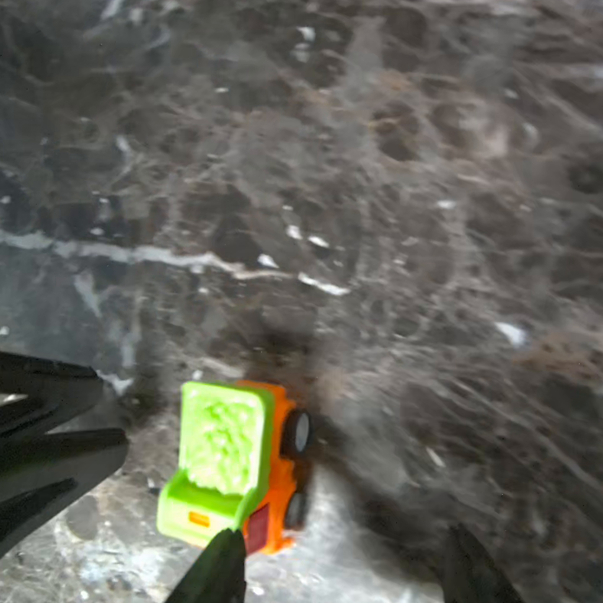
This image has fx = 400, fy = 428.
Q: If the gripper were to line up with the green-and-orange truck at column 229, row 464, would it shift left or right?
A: The green-and-orange truck at column 229, row 464? left.
